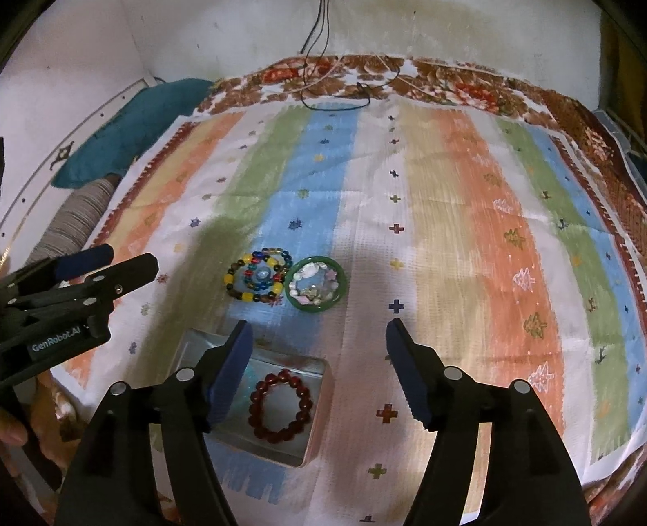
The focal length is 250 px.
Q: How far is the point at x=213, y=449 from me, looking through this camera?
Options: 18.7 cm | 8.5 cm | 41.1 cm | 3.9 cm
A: 18.7 cm
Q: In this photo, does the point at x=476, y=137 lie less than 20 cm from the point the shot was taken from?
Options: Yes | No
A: No
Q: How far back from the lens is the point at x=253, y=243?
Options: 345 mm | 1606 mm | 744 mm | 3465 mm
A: 345 mm
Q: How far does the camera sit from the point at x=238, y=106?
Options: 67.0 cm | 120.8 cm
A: 67.0 cm
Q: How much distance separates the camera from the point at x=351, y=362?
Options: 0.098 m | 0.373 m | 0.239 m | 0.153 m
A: 0.239 m
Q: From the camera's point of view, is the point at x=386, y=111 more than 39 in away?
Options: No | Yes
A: No
